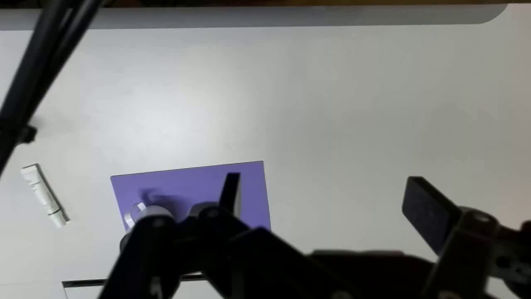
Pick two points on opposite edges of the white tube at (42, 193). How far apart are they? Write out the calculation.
Actual span: about 14.5 cm
Opposite edges: (27, 166), (60, 226)
Span in the image = sqrt((60 - 27)^2 + (226 - 166)^2) = 68 px
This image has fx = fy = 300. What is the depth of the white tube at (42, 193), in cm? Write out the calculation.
Depth = focal length * actual span / span in the image = 300 * 14.5 / 68 = 64.0 cm
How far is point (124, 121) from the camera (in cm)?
59.8
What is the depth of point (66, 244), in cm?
68.8
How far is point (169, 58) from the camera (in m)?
0.565
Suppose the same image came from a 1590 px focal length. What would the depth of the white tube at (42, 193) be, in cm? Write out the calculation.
Depth = focal length * actual span / span in the image = 1590 * 14.5 / 68 = 339.0 cm
